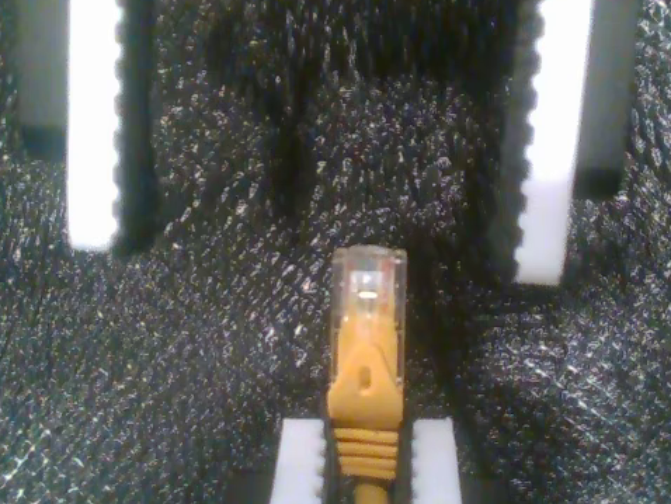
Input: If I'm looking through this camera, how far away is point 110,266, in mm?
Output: 395mm
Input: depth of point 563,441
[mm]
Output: 350mm
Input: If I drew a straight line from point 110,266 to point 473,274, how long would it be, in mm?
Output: 164mm
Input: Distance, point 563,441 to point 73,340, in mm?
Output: 219mm
